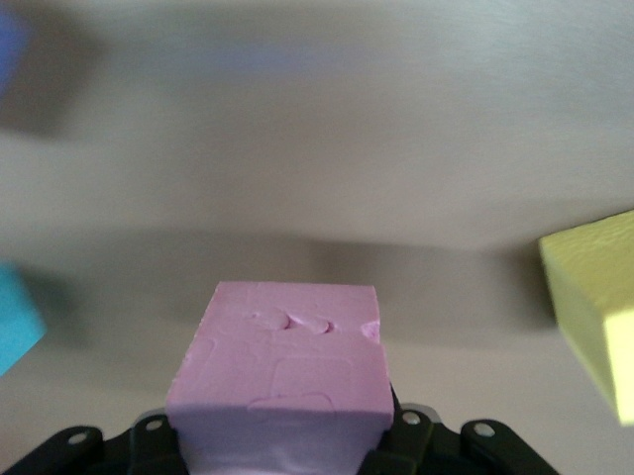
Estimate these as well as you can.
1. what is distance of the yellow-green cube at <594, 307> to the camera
~5.8 in
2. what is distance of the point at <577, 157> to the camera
~6.5 in
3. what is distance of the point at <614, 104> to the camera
~6.0 in
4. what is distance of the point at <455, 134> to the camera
~6.5 in
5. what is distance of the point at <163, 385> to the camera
~10.6 in
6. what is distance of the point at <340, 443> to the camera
~4.0 in
